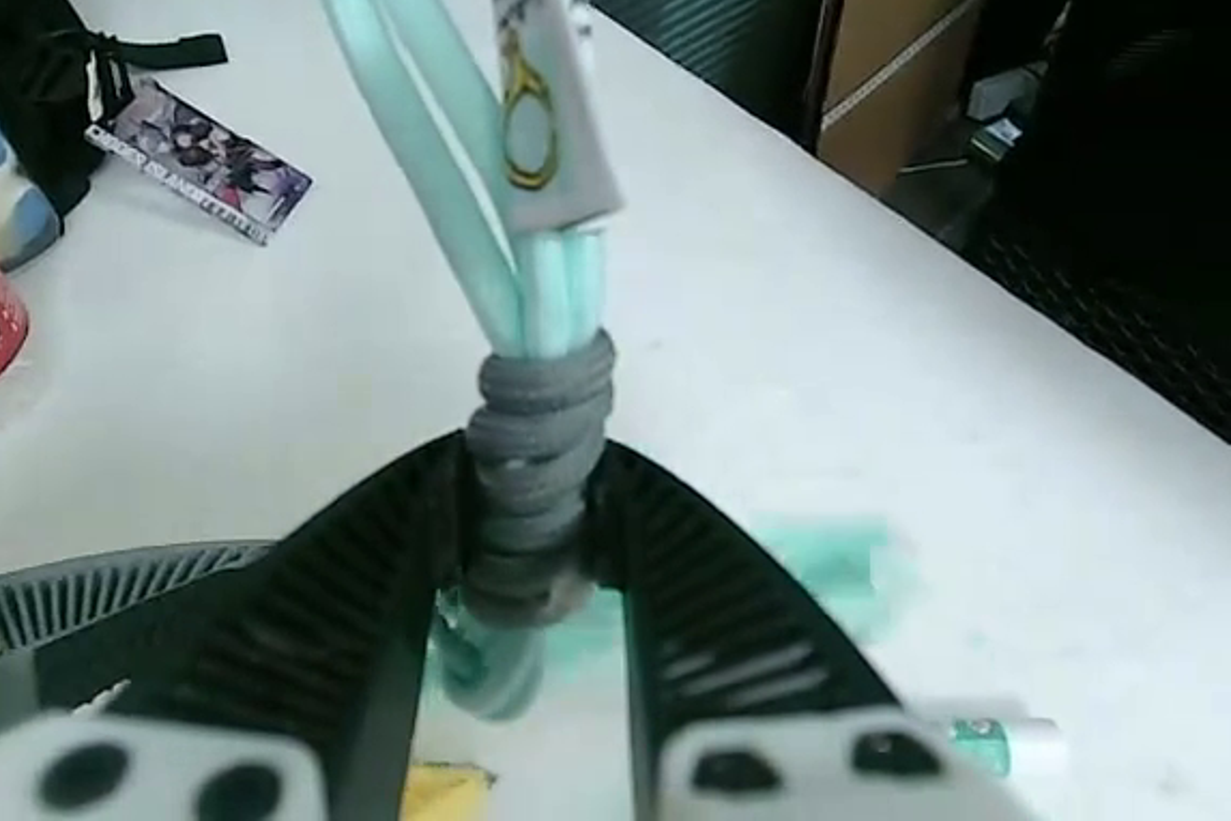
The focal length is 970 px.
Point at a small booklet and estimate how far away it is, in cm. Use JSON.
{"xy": [164, 134], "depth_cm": 51.8}
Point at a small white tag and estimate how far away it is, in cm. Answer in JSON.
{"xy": [559, 181], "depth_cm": 11.8}
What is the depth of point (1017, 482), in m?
0.458
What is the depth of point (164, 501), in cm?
41.9
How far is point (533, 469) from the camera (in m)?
0.127
